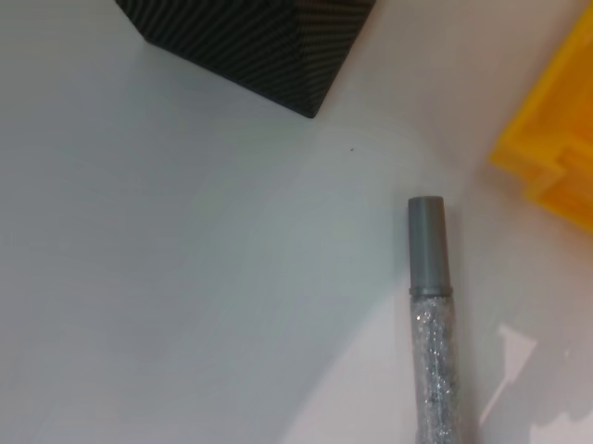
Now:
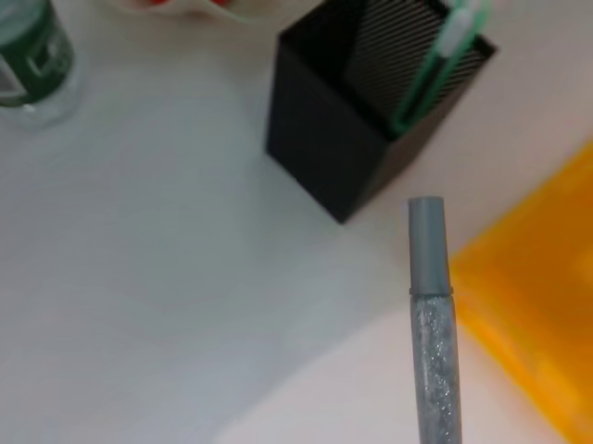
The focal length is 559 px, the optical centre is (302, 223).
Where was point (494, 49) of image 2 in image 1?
out of view
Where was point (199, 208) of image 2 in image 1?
[84, 175]
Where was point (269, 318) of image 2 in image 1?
[246, 309]
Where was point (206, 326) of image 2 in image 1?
[154, 353]
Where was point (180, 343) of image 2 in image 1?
[125, 392]
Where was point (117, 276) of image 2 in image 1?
[0, 322]
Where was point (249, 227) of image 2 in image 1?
[169, 177]
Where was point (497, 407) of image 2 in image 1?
out of view
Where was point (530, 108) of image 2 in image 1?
out of view
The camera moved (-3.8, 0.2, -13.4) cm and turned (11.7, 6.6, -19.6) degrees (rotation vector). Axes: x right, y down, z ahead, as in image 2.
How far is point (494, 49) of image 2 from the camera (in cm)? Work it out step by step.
Match in image 1: out of view, so can't triangulate
Estimated depth ≈ 25.2 cm
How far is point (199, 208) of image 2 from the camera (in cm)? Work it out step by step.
Match in image 1: (84, 175)
Lens distortion: small
Without the rotation = (84, 175) rotated by (-11.7, -6.6, 19.6) degrees = (21, 203)
Shift in x = 21 - 199 = -178 px
Pixels from centre = 21 - 302 = -281 px
Depth = (focal length × move right - pixels from centre × move ahead) / shift = (559 × (-3.8) - (-281) × (-13.4)) / (-178) = (-2124.2 - 3765.4) / (-178) = -5889.6 / (-178) = 33.1 cm
